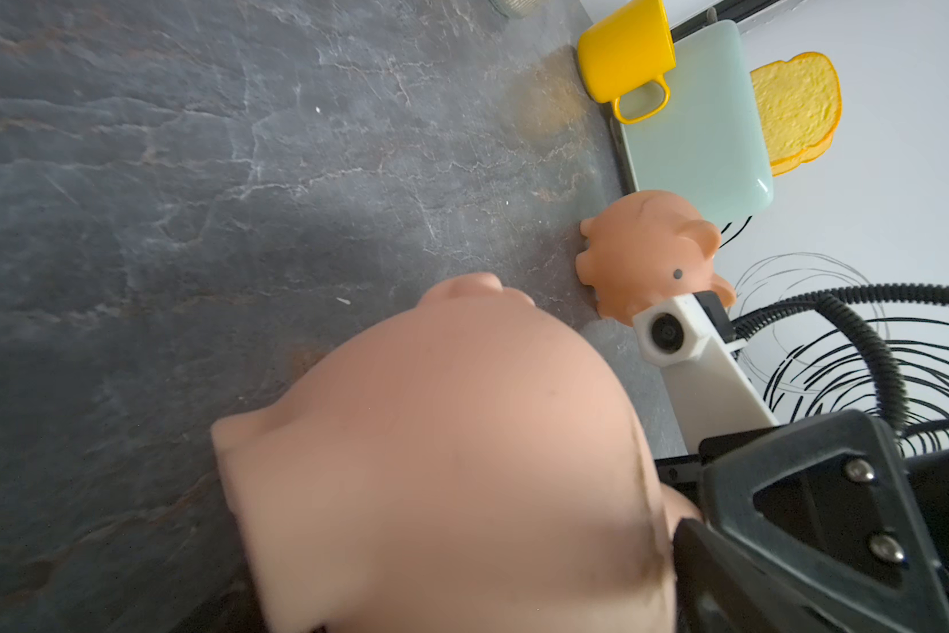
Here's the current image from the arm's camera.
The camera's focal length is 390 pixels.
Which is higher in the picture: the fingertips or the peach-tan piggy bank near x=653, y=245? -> the peach-tan piggy bank near x=653, y=245
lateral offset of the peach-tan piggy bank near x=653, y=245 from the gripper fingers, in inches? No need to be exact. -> right: 5 in
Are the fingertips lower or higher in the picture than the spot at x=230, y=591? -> higher
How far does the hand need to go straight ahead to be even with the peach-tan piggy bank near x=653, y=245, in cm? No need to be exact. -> around 22 cm
